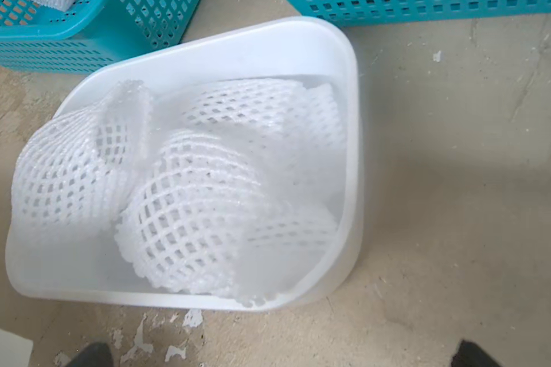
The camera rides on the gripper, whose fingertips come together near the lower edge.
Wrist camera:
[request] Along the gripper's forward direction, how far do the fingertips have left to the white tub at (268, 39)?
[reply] 19.5 centimetres
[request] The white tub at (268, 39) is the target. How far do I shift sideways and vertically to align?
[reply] left by 0.9 centimetres; up by 3.2 centimetres
